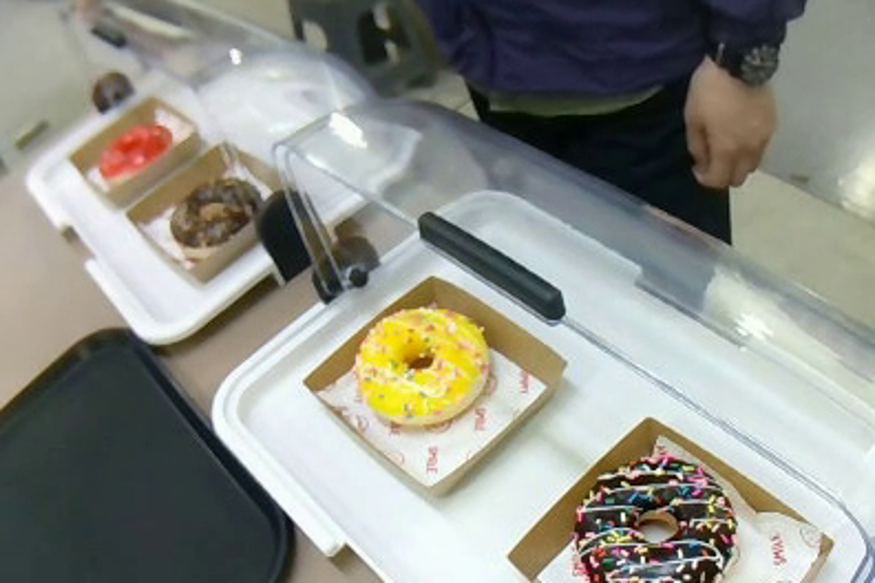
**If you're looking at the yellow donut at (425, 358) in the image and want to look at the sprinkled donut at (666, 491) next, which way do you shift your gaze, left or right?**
right

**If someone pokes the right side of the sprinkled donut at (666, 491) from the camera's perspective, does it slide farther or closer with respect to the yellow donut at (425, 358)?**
closer

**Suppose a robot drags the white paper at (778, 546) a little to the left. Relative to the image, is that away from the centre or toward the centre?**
toward the centre

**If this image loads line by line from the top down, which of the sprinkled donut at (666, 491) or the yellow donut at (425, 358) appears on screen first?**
the yellow donut

